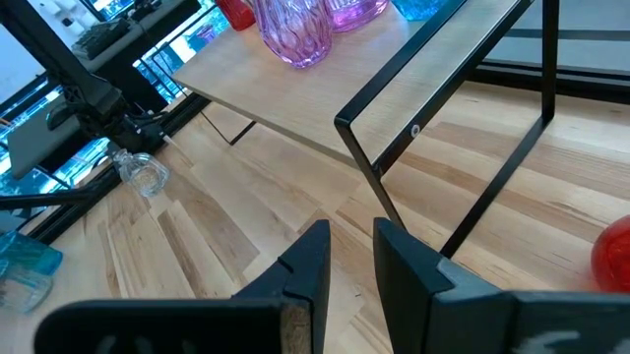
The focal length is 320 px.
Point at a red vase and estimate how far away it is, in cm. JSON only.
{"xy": [611, 247], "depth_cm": 19.5}
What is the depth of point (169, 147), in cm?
66.7
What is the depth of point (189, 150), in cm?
61.3
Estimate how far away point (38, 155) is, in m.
0.862
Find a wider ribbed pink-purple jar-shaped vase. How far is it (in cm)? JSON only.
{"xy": [293, 21], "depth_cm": 24.0}
